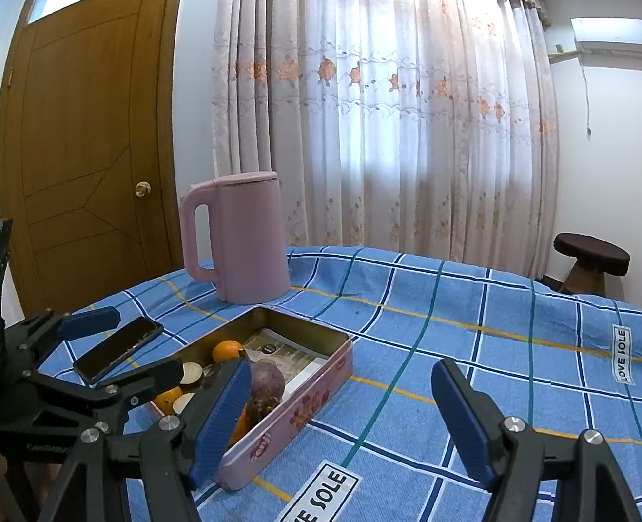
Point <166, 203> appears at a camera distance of 103.9 centimetres.
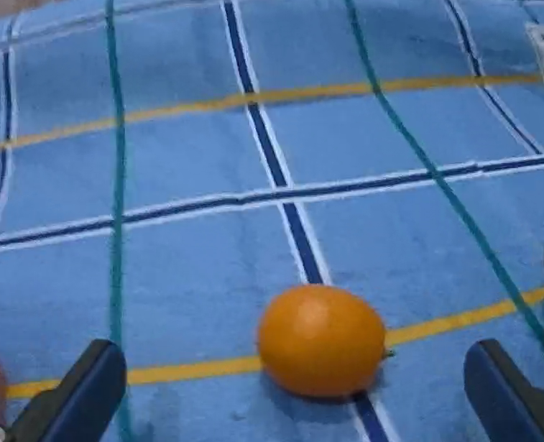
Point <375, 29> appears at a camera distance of 25.9 centimetres.
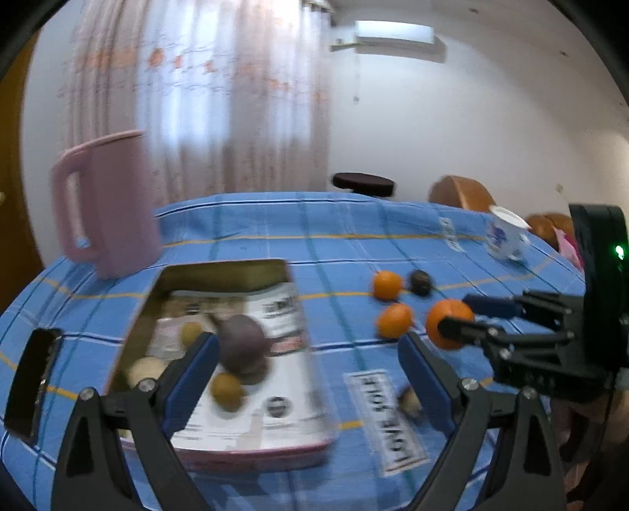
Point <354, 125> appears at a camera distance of 222.4 centimetres.
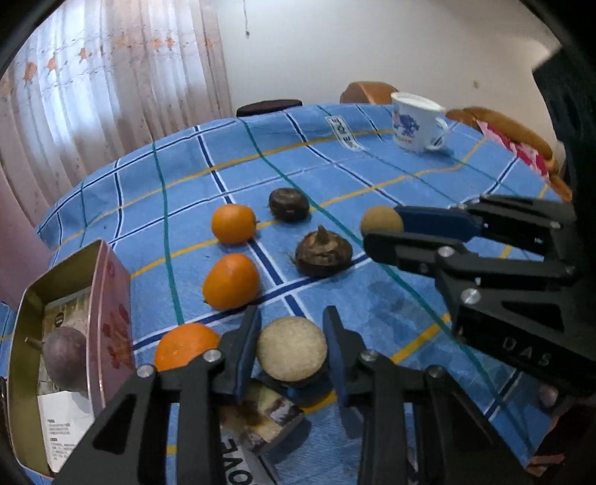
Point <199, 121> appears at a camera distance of 159.7 centimetres.
